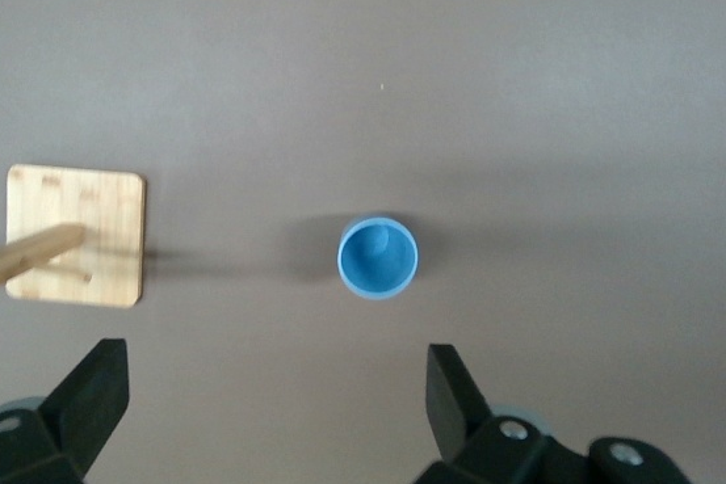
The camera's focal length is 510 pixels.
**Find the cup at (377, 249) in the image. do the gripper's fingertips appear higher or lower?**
In the image, the gripper's fingertips appear lower than the cup at (377, 249).

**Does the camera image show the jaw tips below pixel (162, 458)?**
No.

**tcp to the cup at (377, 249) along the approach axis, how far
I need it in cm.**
Along the tool axis, the cup at (377, 249) sits beyond the tool tip by 42.5 centimetres.

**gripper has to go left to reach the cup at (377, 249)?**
No

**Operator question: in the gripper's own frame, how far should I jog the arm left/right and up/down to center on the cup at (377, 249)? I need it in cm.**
To center the cup at (377, 249) on the tool axis, the gripper moves 8.8 centimetres to the right and 5.6 centimetres down.

